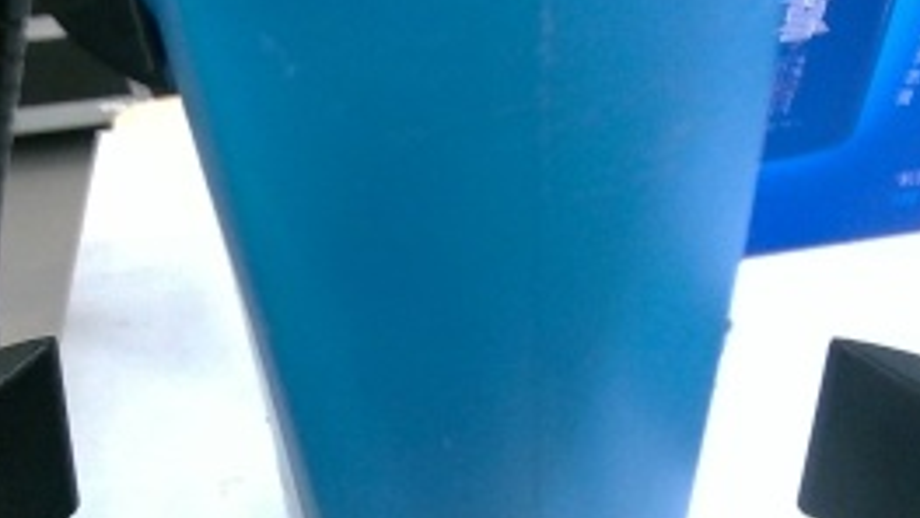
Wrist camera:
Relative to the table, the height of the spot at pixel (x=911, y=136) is 4.8 cm.
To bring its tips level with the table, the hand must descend 10.6 cm.
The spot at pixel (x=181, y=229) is 0.0 cm above the table.
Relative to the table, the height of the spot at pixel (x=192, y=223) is 0.0 cm.
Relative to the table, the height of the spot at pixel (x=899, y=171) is 3.3 cm.
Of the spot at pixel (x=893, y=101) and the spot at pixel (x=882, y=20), the spot at pixel (x=882, y=20) is higher.
